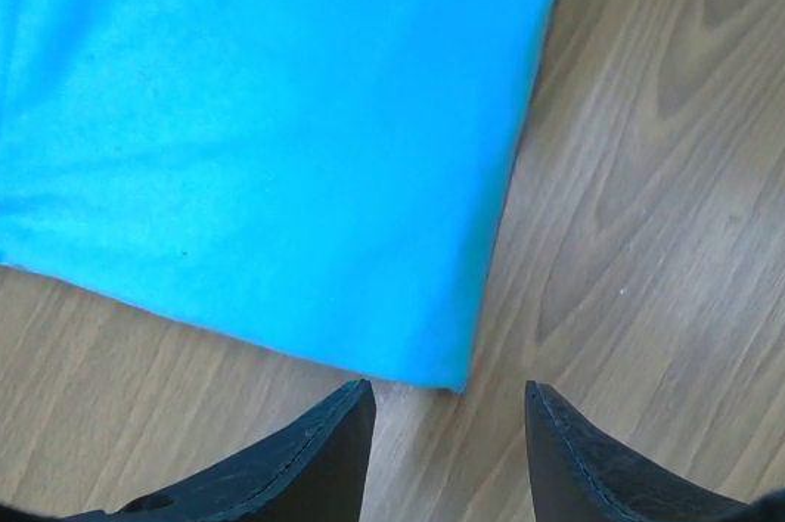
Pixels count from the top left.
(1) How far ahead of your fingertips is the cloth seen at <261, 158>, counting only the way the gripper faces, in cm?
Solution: The remaining forward travel before the fingers are even with the cloth seen at <261, 158> is 9.3 centimeters.
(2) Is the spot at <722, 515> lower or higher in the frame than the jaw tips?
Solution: The spot at <722, 515> is lower in the frame.
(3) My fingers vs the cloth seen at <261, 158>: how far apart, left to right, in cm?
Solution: Measured left/right from the fingertips, the cloth seen at <261, 158> sits 6.7 centimeters to the left.
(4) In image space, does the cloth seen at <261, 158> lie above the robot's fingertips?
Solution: Yes.
